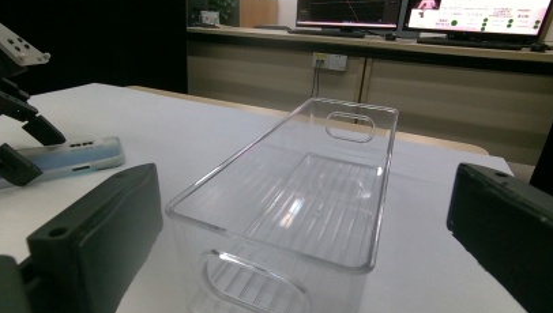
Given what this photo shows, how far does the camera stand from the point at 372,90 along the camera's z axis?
1490 mm

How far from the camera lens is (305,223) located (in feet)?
0.83

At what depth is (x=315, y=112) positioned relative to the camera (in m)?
0.35

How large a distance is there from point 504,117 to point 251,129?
4.611ft

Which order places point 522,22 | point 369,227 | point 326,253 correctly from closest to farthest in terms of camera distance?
point 326,253 → point 369,227 → point 522,22

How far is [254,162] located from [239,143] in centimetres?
18.2

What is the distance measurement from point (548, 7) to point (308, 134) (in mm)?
1653

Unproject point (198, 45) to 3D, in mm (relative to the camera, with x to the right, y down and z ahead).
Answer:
(-448, -636, 1685)

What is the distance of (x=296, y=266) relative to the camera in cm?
12.1

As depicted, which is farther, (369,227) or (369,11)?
(369,11)

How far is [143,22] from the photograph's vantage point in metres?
1.37

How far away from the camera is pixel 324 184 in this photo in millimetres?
311

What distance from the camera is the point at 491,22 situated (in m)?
1.42

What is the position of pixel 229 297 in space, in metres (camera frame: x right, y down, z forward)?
(-0.025, 0.074, 0.156)

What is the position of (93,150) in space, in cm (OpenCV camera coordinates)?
(-20.5, -0.7, 33.0)

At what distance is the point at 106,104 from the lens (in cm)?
53.5

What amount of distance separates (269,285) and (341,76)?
144.0 cm

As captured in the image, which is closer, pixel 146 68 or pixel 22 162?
pixel 22 162

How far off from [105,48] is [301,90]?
97.6 cm

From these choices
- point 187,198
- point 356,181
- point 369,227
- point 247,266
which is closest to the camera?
point 247,266

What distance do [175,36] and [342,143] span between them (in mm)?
1256

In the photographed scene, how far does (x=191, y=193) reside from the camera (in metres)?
0.16
